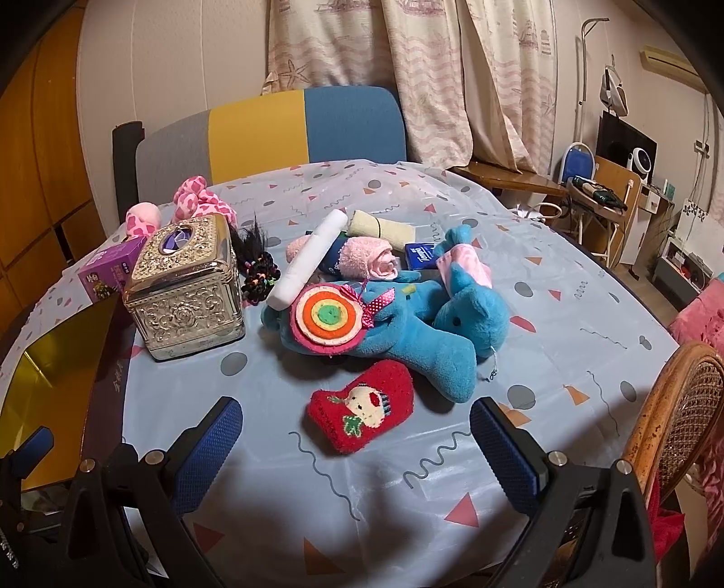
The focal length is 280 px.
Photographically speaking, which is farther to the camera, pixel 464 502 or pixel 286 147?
pixel 286 147

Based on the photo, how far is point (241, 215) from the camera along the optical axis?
2.012 ft

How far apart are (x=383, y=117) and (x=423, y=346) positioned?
1006mm

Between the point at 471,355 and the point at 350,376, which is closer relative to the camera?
the point at 471,355

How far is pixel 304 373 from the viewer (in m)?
0.256

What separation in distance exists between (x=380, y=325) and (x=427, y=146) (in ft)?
3.324

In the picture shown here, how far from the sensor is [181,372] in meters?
0.252

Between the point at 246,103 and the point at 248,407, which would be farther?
the point at 246,103

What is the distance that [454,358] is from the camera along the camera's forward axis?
0.209 meters

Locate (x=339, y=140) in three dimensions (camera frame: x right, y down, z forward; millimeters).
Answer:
(-61, -649, 876)

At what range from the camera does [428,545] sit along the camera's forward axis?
5.30 inches

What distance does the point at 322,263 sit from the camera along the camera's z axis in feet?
0.957

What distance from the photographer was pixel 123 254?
263 mm

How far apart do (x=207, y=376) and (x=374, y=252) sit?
20.6cm

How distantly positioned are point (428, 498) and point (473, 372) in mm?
101

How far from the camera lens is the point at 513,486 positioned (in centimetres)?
6.6

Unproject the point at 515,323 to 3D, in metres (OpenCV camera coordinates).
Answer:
(0.196, 0.008, 0.302)
